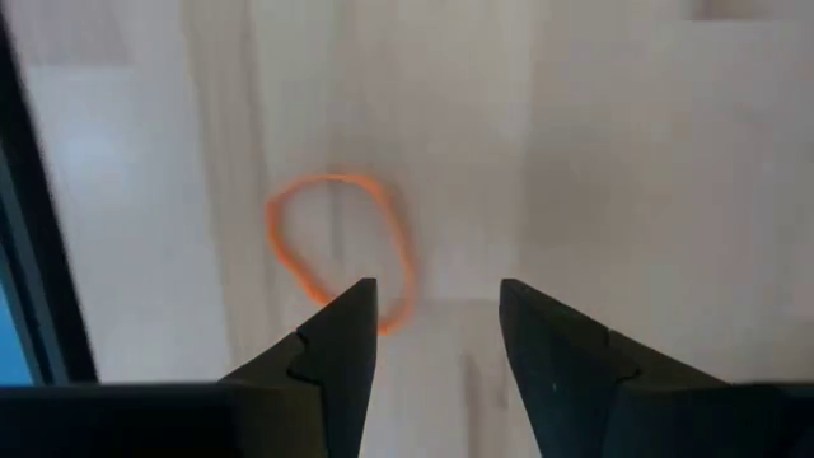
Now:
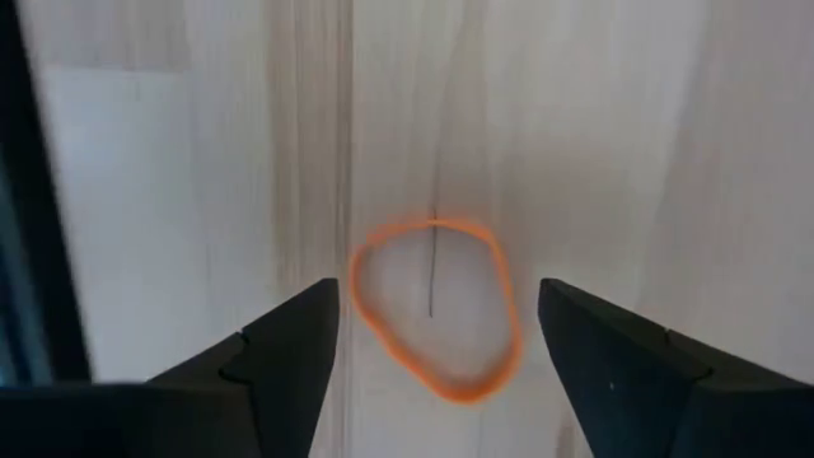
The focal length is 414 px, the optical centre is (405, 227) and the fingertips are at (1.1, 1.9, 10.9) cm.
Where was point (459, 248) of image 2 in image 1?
[357, 198]
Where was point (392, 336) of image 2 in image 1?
[309, 279]
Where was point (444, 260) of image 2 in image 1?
[345, 208]
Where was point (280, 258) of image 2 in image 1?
[213, 213]
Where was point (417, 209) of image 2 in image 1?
[319, 165]
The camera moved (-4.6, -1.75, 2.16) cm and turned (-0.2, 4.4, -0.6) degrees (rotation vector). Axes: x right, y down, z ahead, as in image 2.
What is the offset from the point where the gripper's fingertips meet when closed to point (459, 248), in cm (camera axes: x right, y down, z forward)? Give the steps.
Same point in image 1: (357, 198)
Lens distortion: small
Without the rotation = (357, 198) rotated by (0.2, -4.4, 0.6) degrees = (325, 196)
Disparity in x = 325 - 459 = -134 px
Pixels from centre = 325 - 405 = -80 px
Depth = (focal length * move right - pixels from centre * move ahead) / disparity = (414 * (-4.6) - (-80) * 2.16) / (-134) = (-1904.4 - (-172.8)) / (-134) = -1731.6 / (-134) = 12.9 cm
Right of the camera = (x - centre x) * depth / focal length = (459 - 405) * 12.9 / 414 = 1.7 cm
Down from the camera = (y - centre y) * depth / focal length = (248 - 227) * 12.9 / 414 = 0.7 cm
Offset = (right, down, depth) - fingertips = (1.7, 0.7, 12.9) - (1.1, 1.9, 10.9) = (0.6, -1.2, 2.0) cm
Between the fingers? no
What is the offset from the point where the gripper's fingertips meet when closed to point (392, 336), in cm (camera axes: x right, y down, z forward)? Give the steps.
Same point in image 1: (309, 279)
Lens distortion: small
Without the rotation = (309, 279) rotated by (0.2, -4.4, 0.6) degrees = (274, 277)
Disparity in x = 274 - 392 = -118 px
Pixels from centre = 274 - 405 = -131 px
Depth = (focal length * move right - pixels from centre * move ahead) / disparity = (414 * (-4.6) - (-131) * 2.16) / (-118) = (-1904.4 - (-282.96)) / (-118) = -1621.44 / (-118) = 13.7 cm
Right of the camera = (x - centre x) * depth / focal length = (392 - 405) * 13.7 / 414 = -0.4 cm
Down from the camera = (y - centre y) * depth / focal length = (336 - 227) * 13.7 / 414 = 3.6 cm
Offset = (right, down, depth) - fingertips = (-0.4, 3.6, 13.7) - (1.1, 1.9, 10.9) = (-1.5, 1.7, 2.8) cm
Between the fingers? no
